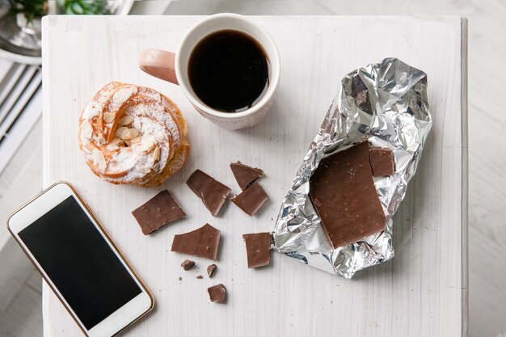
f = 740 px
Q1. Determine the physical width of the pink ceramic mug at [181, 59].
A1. 8.2 centimeters

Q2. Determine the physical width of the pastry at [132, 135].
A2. 8.5 centimeters

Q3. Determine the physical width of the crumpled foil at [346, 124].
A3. 8.6 centimeters

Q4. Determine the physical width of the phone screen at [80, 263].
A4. 5.9 centimeters

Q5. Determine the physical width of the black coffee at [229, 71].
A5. 6.6 centimeters

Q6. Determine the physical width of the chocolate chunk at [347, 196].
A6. 5.6 centimeters

